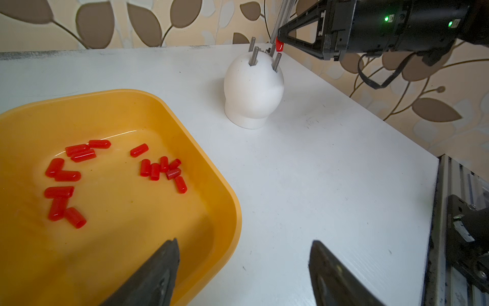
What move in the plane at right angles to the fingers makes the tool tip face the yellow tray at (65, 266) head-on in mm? Left: 168 mm and down: 73 mm.
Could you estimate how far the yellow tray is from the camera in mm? 160 mm.
